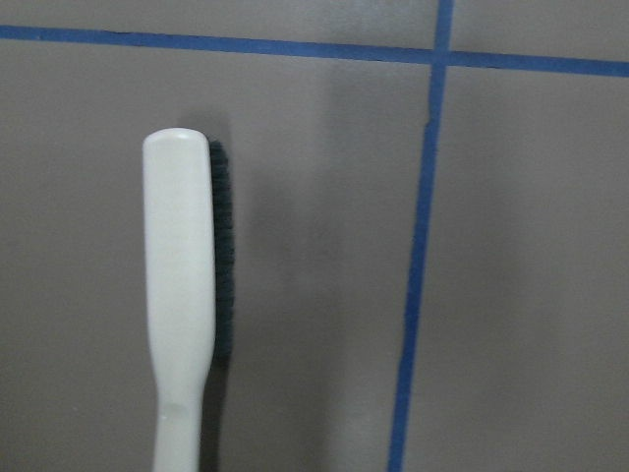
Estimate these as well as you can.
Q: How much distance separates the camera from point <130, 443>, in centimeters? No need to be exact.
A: 32 cm
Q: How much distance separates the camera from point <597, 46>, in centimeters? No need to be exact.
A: 30 cm
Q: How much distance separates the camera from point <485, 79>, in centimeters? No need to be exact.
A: 30 cm
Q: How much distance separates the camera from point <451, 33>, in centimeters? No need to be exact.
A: 31 cm
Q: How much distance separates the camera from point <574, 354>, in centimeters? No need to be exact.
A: 30 cm
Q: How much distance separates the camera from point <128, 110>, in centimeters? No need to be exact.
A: 32 cm
